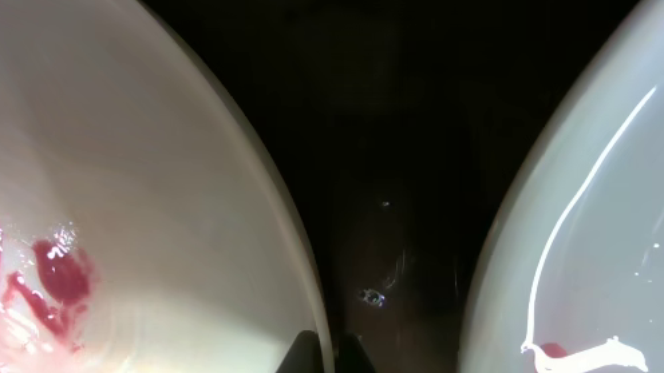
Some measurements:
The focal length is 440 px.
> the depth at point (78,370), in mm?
117 millimeters
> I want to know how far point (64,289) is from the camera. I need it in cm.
10.9 centimeters
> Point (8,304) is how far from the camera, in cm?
11.6 centimeters
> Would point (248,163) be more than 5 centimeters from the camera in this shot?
yep
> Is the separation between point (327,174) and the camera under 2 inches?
nope
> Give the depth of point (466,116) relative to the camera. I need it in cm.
7.8 centimeters
